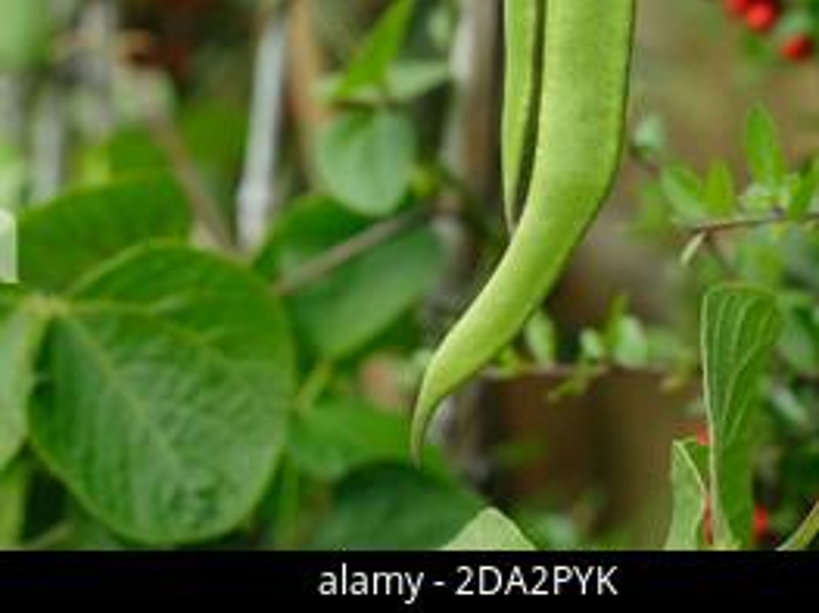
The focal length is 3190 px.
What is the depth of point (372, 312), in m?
0.973
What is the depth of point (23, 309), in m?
0.879
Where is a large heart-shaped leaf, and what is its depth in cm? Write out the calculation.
Location: (166, 393)
Endpoints: (151, 542), (179, 247)
Apparent size = sqrt((179 - 151)**2 + (542 - 247)**2) = 296 px
Real size ~ 8.1 cm
Depth = focal length * real size / apparent size = 3190 * 8.1 / 296 = 87.3 cm
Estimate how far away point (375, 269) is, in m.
0.983
